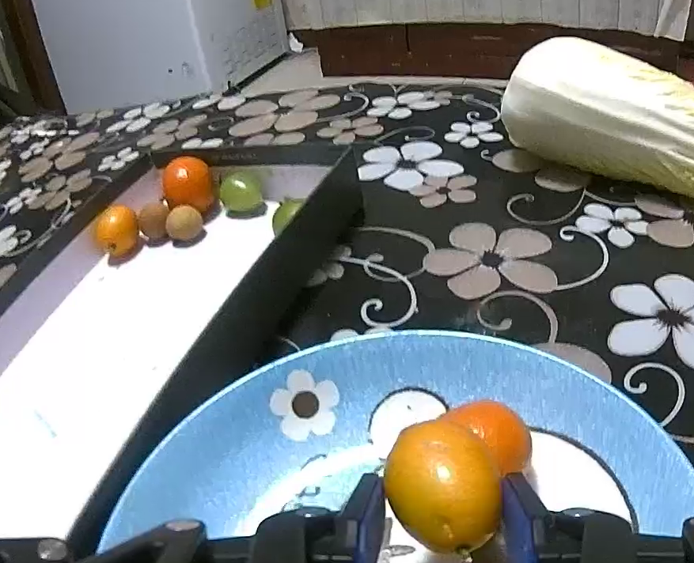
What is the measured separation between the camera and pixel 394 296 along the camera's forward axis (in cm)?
30.9

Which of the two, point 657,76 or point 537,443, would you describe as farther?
point 657,76

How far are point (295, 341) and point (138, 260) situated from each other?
152 millimetres

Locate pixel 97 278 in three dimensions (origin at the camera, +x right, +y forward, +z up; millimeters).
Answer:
(-171, 377, 5)

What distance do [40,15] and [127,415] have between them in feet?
7.79

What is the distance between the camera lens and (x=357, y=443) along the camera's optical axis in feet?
0.75

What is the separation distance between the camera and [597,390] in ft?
0.63

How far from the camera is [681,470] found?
159 mm

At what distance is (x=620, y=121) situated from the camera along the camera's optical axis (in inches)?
12.70

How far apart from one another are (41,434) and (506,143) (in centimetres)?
36.9

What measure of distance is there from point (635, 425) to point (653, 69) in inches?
10.08

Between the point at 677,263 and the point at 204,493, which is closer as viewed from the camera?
the point at 204,493

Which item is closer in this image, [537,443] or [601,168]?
[537,443]

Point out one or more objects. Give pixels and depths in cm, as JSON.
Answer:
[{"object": "blue plate", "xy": [240, 458], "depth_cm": 22.3}, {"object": "napa cabbage", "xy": [648, 126], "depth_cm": 31.5}, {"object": "black-rimmed tray", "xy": [303, 252], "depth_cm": 31.4}, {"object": "orange fruit", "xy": [442, 484], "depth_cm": 12.6}]

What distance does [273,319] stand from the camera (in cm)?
29.2

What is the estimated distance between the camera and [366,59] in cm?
191.3

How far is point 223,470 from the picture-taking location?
0.715 ft

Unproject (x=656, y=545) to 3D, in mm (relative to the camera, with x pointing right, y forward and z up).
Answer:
(48, 76, -41)
